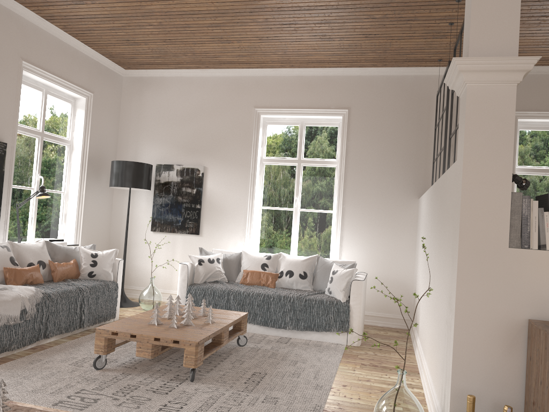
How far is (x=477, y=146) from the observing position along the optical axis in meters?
2.36

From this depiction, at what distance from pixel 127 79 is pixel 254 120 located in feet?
6.41

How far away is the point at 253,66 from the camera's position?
237 inches

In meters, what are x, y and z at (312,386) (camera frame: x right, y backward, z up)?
(0.26, -3.32, -1.26)

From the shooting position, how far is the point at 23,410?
1909mm

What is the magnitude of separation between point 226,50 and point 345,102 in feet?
5.16

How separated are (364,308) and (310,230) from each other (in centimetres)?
144

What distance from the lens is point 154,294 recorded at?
559 cm

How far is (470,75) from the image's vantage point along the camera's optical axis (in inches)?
93.1

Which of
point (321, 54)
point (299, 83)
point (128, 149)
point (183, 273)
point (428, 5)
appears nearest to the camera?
point (428, 5)

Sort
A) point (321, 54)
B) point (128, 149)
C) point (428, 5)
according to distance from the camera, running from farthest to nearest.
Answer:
point (128, 149) > point (321, 54) > point (428, 5)

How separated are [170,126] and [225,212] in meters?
1.41

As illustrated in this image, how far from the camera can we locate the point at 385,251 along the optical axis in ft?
18.6

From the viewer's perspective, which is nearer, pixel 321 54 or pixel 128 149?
pixel 321 54

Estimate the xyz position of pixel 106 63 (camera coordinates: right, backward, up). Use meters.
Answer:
(-2.18, -6.17, 1.85)

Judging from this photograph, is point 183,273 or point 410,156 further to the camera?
point 410,156

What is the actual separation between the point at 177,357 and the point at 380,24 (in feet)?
11.6

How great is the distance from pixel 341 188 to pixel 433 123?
4.34 ft

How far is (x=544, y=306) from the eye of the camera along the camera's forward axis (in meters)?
2.26

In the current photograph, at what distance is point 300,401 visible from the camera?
3.02 m

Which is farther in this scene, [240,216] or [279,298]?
[240,216]

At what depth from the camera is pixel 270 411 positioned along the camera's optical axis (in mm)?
2834

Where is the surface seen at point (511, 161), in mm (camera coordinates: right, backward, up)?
(1158, -2326, 219)
